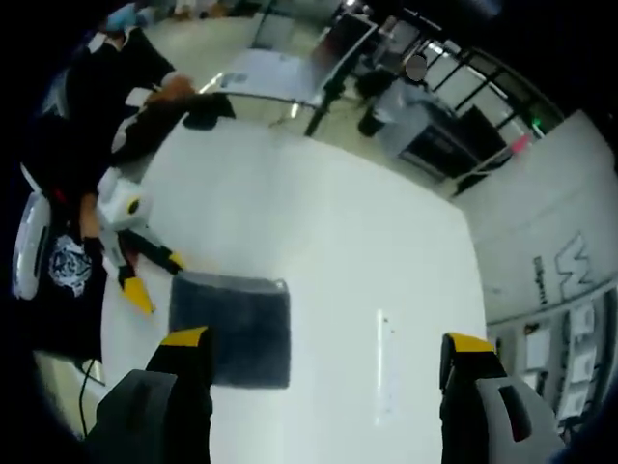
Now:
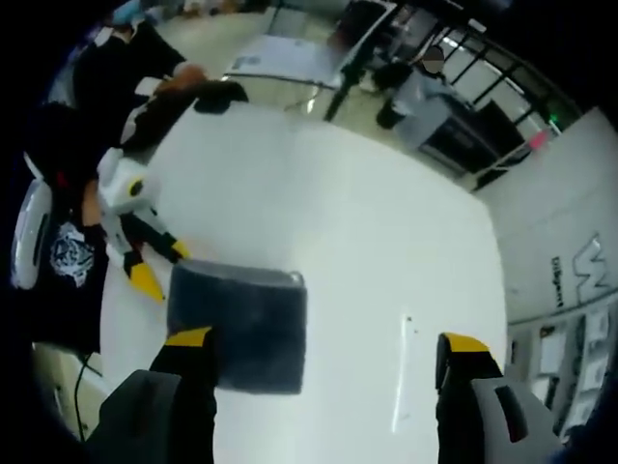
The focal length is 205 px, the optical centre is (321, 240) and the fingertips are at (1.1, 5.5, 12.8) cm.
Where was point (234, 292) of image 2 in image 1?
[226, 299]
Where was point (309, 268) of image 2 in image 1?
[293, 275]
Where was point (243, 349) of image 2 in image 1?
[236, 349]
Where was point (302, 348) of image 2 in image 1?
[288, 347]
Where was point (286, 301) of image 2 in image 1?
[272, 305]
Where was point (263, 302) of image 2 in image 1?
[252, 307]
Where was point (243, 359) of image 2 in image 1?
[236, 358]
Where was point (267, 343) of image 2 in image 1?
[257, 343]
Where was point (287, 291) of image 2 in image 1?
[273, 296]
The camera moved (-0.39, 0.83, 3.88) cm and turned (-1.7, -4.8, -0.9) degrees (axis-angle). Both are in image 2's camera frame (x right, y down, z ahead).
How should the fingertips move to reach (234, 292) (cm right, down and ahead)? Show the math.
In image 1: (226, 299)
Lens distortion: too large to triangulate
Estimated depth ≈ 23.6 cm
Right of the camera ≈ -11.0 cm
Down from the camera ≈ 6.5 cm
From the fingertips = (right, down, depth) - fingertips = (-11.0, 6.5, 23.6) - (1.1, 5.5, 12.8) = (-12.1, 1.0, 10.8) cm
If I closed now, would that point be between the fingertips? no
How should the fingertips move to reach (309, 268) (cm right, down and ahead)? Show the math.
In image 1: (293, 275)
Lens distortion: small
Without the rotation = (293, 275) rotated by (1.7, 4.8, 0.9) degrees = (310, 268)
Shift in x = 310 - 309 = 1 px, too small to triangulate
Estimated depth ≈ 34.5 cm
Right of the camera = (x - centre x) · depth / focal length = (309 - 321) · 34.5 / 205 = -2.0 cm
Down from the camera = (y - centre y) · depth / focal length = (268 - 240) · 34.5 / 205 = 4.7 cm
From the fingertips = (right, down, depth) - fingertips = (-2.0, 4.7, 34.5) - (1.1, 5.5, 12.8) = (-3.1, -0.8, 21.7) cm
If I closed now, would that point be between the fingertips? no
